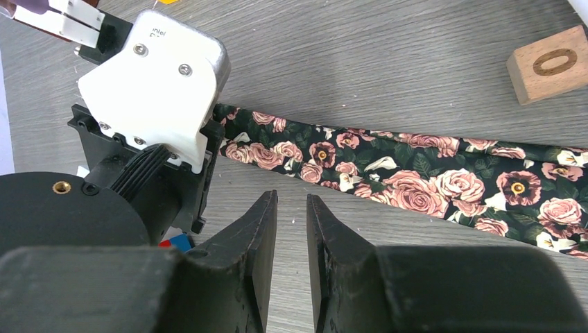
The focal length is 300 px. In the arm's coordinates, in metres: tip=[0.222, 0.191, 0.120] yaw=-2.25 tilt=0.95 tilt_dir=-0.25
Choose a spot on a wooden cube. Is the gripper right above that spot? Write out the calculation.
Wooden cube: at (548, 64)
Spot straight below the gripper: (356, 183)
Error right in the image ≈ 0.113 m
Error up in the image ≈ 0.072 m
Image right, in the arm's axes = (cos(yaw), sin(yaw)) = (cos(-2.25), sin(-2.25)) = (-0.628, -0.778)
Image up, in the arm's axes = (-sin(yaw), cos(yaw)) = (0.778, -0.628)
Move = error right × image right + error up × image up = 0.113 × (-0.628, -0.778) + 0.072 × (0.778, -0.628) = (-0.015, -0.133) m
Target = tip + move = (0.222, 0.191) + (-0.015, -0.133) = (0.207, 0.058) m
Length of the move = √((-0.015)² + (-0.133)²) = 0.134 m
Lined up (within 0.02 m)? 0.134 ≥ 0.02, so no
